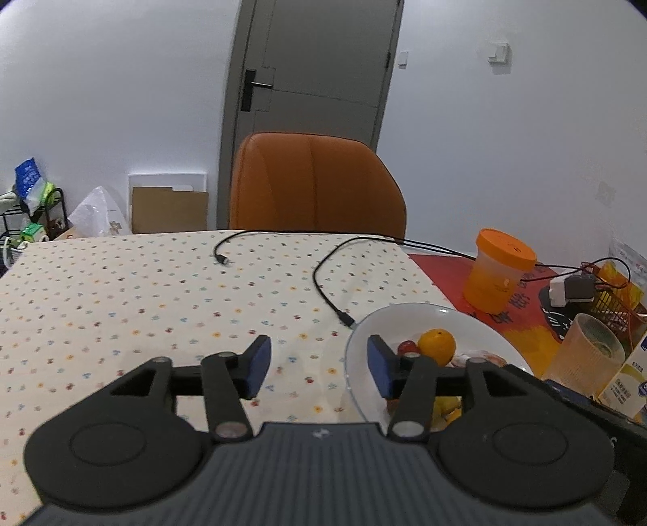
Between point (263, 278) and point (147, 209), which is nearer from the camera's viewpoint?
point (263, 278)

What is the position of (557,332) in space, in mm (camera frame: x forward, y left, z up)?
(399, -413, -107)

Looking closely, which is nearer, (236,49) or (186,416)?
(186,416)

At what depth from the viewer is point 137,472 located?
0.131 ft

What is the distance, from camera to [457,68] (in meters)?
0.96

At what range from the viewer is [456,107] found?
101.9cm

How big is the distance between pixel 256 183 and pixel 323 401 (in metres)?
0.43

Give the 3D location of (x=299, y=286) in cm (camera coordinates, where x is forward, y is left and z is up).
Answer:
(39.5, 2.8, -1.9)

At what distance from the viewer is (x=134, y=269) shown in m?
0.36

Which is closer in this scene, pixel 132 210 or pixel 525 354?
pixel 525 354

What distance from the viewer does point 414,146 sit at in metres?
1.34

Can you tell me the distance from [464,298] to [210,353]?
38.3 centimetres

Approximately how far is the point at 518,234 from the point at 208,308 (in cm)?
92.0

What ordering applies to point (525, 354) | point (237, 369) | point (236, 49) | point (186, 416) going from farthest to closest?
point (236, 49) → point (525, 354) → point (186, 416) → point (237, 369)

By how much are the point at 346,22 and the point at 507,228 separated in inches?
54.22

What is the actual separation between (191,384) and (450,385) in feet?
0.29

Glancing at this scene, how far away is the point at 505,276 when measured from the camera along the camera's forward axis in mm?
383

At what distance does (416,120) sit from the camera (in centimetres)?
129.8

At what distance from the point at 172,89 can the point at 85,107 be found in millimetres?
533

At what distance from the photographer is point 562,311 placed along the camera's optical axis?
0.46 meters

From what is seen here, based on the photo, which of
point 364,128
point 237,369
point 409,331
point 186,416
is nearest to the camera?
point 237,369

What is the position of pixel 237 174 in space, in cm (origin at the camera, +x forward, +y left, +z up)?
(53.5, 15.7, 18.3)

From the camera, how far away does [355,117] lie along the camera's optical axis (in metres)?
1.57
